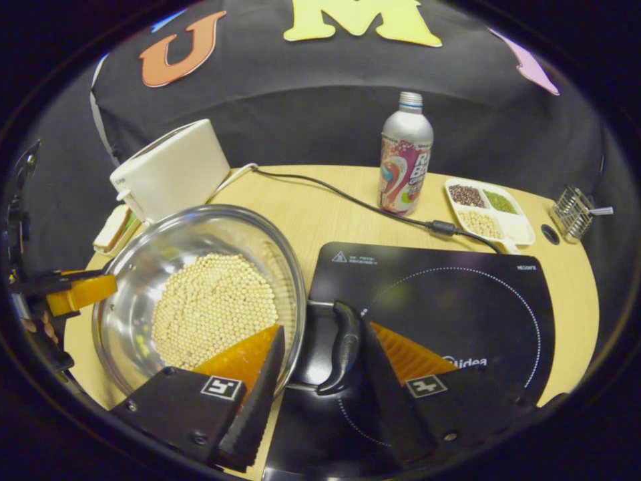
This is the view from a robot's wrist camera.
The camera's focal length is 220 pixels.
how far away is the surface at (393, 254) from the surface at (331, 389)
(in metres)
0.150 m
What's the difference between how far the surface at (205, 317) is and how far the surface at (362, 326) is from the camera (metres)?
0.048 m
Work out how far the surface at (362, 326) is from the surface at (479, 186). (in metres)
0.404 m
